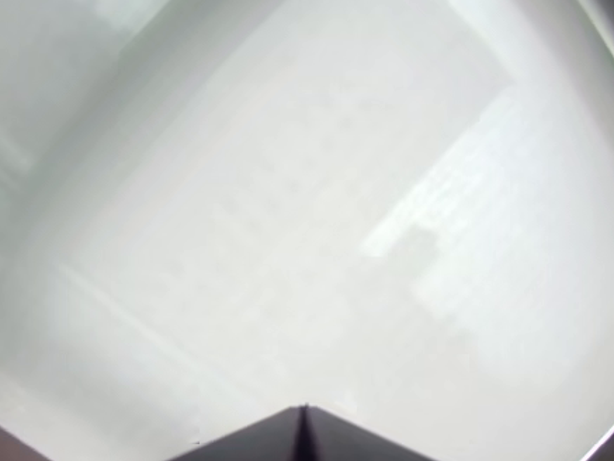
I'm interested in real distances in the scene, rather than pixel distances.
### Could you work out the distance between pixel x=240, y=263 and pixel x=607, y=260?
around 83.5 cm

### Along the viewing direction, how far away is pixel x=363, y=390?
around 88.9 cm

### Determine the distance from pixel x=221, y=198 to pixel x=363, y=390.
around 45.1 cm

